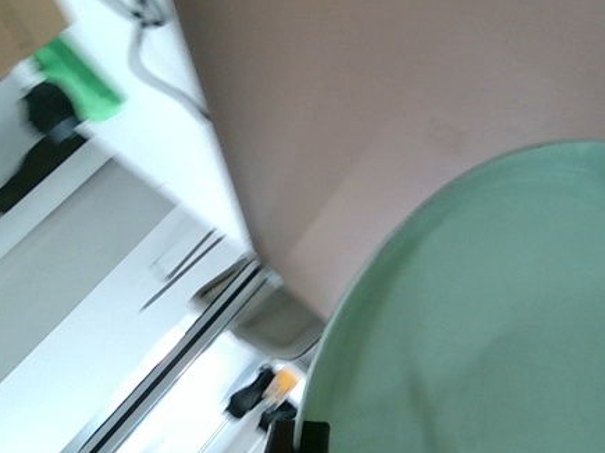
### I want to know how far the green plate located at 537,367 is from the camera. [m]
0.183 m

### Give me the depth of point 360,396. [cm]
16.3 cm

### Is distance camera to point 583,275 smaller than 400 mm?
Yes

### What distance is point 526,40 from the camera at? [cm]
26.2 cm

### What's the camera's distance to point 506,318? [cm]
17.7 cm

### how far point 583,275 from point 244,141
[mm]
463 mm

